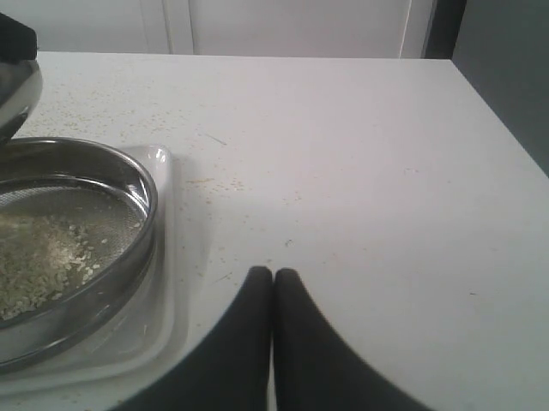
Measured from the camera, the spot at pixel column 434, row 294 is 318 millimetres away.
Seen from the camera, the spot at pixel column 340, row 311 lies at a depth of 306 millimetres.
From the viewpoint of this photo, the spot at pixel column 394, row 360 is 277 millimetres away.
The distance from the spot at pixel column 442, row 282 to the spot at pixel column 340, row 311 is 86 millimetres.
The distance of the spot at pixel column 434, row 294 from the spot at pixel column 394, row 360 is about 67 millimetres.
